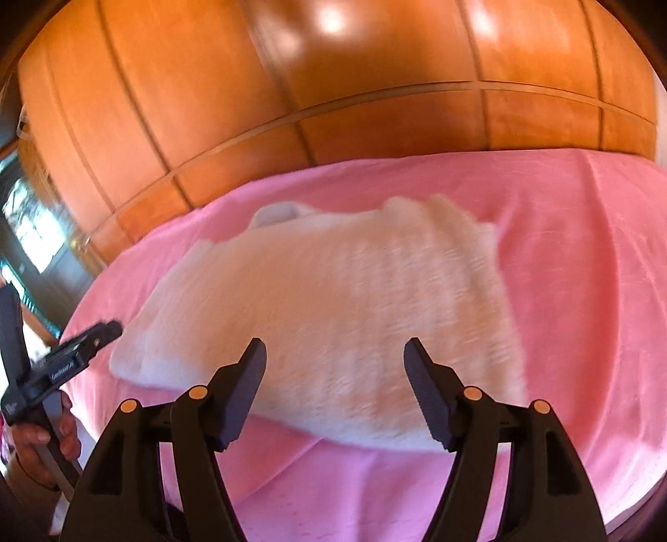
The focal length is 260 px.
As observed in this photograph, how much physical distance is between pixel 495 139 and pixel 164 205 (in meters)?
0.876

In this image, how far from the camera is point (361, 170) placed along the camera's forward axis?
1.565 feet

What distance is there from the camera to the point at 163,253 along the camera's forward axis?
53.6 centimetres

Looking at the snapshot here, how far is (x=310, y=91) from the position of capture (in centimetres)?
38.8

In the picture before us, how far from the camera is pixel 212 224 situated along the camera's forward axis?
0.520 m

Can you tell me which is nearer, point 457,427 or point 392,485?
point 457,427

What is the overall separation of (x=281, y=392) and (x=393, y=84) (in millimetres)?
497

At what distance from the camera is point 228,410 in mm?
71

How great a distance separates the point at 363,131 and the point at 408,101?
0.110 meters

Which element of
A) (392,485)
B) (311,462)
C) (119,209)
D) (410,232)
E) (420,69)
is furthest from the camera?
(119,209)

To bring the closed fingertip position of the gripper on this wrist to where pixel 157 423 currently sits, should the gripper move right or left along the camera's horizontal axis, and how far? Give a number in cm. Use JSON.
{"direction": "left", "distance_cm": 5.9}

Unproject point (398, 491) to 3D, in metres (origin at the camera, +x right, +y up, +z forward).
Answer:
(0.049, -0.155, 0.133)

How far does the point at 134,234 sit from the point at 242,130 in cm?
62.2

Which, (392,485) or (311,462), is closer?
(392,485)

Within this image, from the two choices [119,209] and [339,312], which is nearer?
[339,312]

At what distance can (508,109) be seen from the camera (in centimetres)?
33.0

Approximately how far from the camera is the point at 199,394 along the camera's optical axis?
0.073 metres

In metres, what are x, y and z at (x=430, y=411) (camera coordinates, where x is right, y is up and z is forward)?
(0.036, -0.049, 0.079)

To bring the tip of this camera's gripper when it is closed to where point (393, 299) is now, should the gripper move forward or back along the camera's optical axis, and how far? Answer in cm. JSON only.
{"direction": "forward", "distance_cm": 8.7}

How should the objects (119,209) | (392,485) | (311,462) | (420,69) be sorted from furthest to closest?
(119,209)
(420,69)
(311,462)
(392,485)

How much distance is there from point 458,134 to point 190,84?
0.571m

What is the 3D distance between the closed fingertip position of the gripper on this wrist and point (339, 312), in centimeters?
9.5

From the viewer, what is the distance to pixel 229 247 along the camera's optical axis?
0.356 meters

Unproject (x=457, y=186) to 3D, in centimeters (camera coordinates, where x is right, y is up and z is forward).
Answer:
(19.7, 14.1, 34.8)

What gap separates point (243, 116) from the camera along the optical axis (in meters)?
0.434

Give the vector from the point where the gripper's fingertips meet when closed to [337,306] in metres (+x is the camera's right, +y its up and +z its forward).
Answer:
(0.005, 0.010, 0.100)

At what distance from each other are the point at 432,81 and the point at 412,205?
28.4 centimetres
